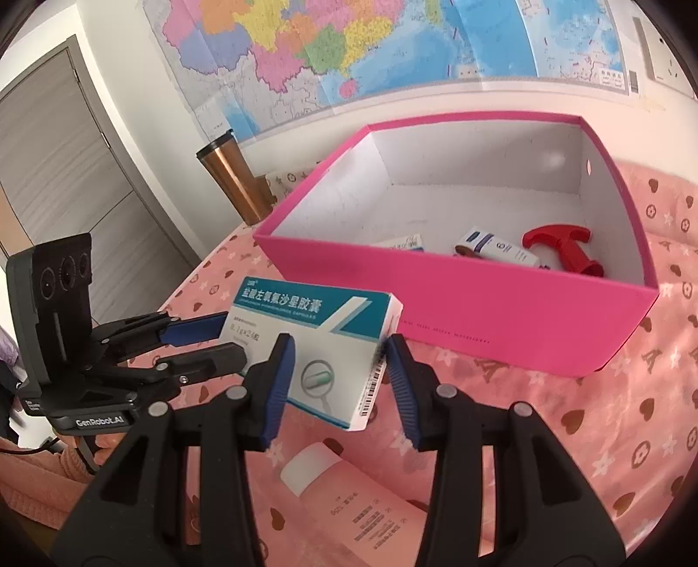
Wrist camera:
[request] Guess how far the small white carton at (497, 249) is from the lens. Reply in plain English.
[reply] That's 213 mm.
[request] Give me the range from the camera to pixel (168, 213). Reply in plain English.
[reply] Somewhere near 1200 mm.
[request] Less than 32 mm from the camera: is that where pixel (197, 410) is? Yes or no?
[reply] no
